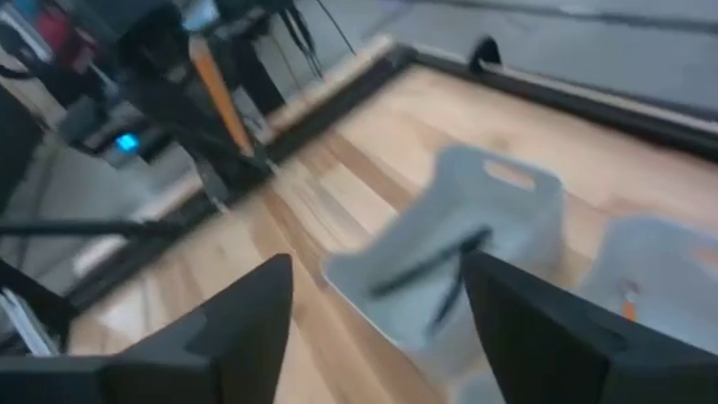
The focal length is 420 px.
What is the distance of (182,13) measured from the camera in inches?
11.55

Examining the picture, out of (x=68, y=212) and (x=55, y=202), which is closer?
(x=68, y=212)

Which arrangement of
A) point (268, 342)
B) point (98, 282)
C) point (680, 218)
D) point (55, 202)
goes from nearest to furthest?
point (268, 342), point (680, 218), point (98, 282), point (55, 202)

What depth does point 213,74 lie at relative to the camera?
29.7cm

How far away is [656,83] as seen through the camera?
1.707m

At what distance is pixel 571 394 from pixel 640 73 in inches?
83.65

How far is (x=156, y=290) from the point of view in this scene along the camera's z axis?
61.9 cm

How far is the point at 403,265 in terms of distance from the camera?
0.456m

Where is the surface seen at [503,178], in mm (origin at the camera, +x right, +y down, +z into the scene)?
(146, -24, 438)

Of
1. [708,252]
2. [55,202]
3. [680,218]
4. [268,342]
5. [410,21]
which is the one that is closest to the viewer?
[268,342]

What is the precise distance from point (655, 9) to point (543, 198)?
2.223 meters

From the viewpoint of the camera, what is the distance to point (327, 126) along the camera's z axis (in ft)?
2.410

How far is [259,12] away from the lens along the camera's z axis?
325 mm

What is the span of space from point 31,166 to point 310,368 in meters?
5.073

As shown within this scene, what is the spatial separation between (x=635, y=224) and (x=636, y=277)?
0.183 feet

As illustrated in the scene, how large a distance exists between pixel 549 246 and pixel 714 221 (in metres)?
0.134

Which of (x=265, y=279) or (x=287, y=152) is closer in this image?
(x=265, y=279)

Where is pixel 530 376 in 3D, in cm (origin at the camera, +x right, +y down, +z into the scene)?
(3.1, 3.2, 8.0)

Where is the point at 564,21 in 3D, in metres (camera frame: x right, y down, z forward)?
(1.084, -0.957, 2.263)

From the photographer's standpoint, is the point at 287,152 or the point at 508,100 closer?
the point at 508,100

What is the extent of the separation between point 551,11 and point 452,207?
2394 millimetres

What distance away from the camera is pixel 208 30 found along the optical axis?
29.9 cm

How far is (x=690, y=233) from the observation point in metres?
0.284
